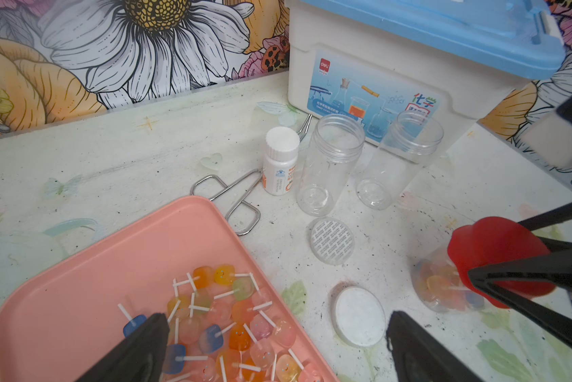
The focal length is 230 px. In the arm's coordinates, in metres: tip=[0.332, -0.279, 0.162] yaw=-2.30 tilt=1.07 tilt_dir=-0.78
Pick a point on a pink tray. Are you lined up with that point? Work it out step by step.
Pink tray: at (68, 299)
Going straight down, the gripper lands at: (268, 348)
Gap right in the image ≈ -0.204 m
Gap up in the image ≈ 0.041 m
Image right, in the arm's axes = (cos(yaw), sin(yaw)) = (cos(-2.30), sin(-2.30)) = (-0.666, -0.746)
Image up, in the arm's axes = (-sin(yaw), cos(yaw)) = (0.746, -0.666)
Move = gap right * image right + gap up * image up = -0.204 * (-0.666, -0.746) + 0.041 * (0.746, -0.666) = (0.166, 0.125) m
Target = tip + move = (0.332, -0.279) + (0.166, 0.125) = (0.498, -0.154) m
Distance to move = sqrt(0.166^2 + 0.125^2) = 0.208 m
Lined up (within 0.02 m)? 0.208 >= 0.02, so no
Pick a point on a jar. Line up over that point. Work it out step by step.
Jar: at (425, 302)
Going straight down, the gripper lands at: (268, 348)
Gap right in the image ≈ 0.177 m
Gap up in the image ≈ 0.042 m
Image right, in the arm's axes = (cos(yaw), sin(yaw)) = (cos(-2.30), sin(-2.30)) = (-0.666, -0.746)
Image up, in the arm's axes = (-sin(yaw), cos(yaw)) = (0.746, -0.666)
Move = gap right * image right + gap up * image up = 0.177 * (-0.666, -0.746) + 0.042 * (0.746, -0.666) = (-0.087, -0.160) m
Target = tip + move = (0.332, -0.279) + (-0.087, -0.160) = (0.245, -0.439) m
Distance to move = sqrt((-0.087)^2 + (-0.160)^2) = 0.182 m
Already lined up (within 0.02 m)? 0.182 >= 0.02, so no
